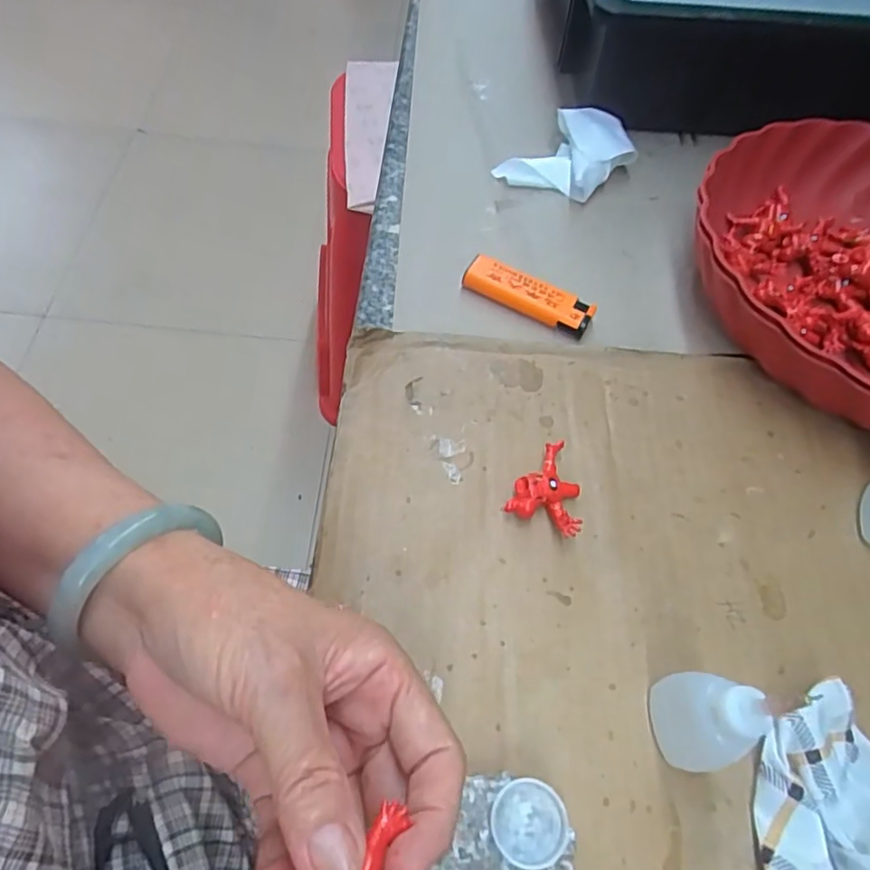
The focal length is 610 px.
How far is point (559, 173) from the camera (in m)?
0.408
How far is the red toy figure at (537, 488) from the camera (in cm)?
30.0
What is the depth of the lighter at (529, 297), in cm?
37.2
